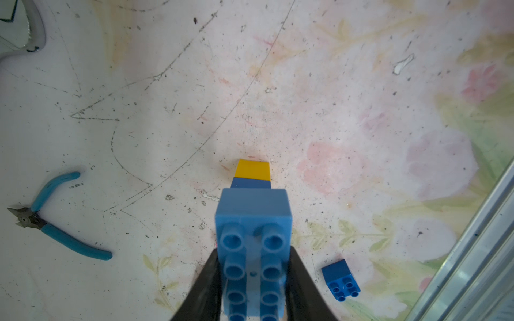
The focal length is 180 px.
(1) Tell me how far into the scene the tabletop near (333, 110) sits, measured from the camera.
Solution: 16.8 cm
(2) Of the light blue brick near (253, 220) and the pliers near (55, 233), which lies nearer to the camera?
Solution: The light blue brick
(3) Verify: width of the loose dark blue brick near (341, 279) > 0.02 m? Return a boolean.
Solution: True
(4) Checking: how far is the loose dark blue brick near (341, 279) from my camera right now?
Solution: 21.1 cm
